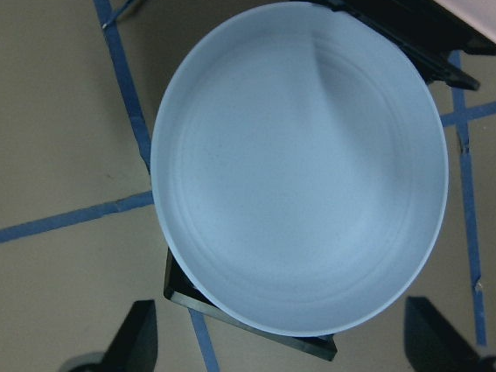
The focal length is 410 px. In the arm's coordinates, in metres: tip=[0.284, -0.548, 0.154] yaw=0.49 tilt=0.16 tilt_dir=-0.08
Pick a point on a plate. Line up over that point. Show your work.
Plate: at (300, 155)
Where the gripper would land: (242, 215)
Gap right in the picture ≈ 0.042 m
Gap up in the picture ≈ 0.039 m
Picture right, in the arm's axes = (cos(yaw), sin(yaw)) = (cos(0.49), sin(0.49)) = (0.882, 0.471)
Picture up, in the arm's axes = (-sin(yaw), cos(yaw)) = (-0.471, 0.882)
Move = gap right · picture right + gap up · picture up = 0.042 · (0.882, 0.471) + 0.039 · (-0.471, 0.882) = (0.019, 0.054) m
Target = tip + move = (0.284, -0.548) + (0.019, 0.054) = (0.303, -0.494) m
Length of the move = √(0.019² + 0.054²) = 0.057 m
Lined up to begin with (within 0.02 m)? 0.057 ≥ 0.02, so no
